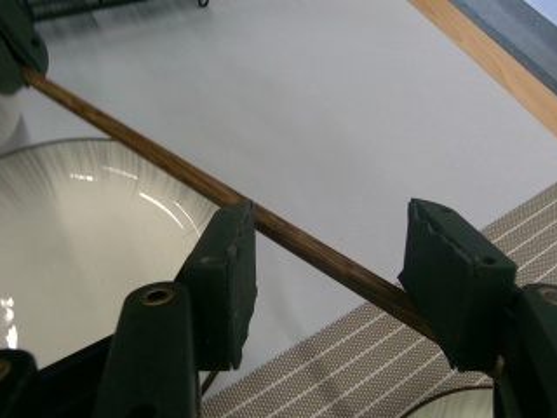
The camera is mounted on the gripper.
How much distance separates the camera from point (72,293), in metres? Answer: 0.224 metres
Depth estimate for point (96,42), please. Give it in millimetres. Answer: 338 millimetres
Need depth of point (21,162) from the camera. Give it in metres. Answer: 0.231 metres
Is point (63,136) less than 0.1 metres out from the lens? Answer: Nope
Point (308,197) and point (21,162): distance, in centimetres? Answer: 18.3 centimetres
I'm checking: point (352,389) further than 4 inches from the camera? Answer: Yep
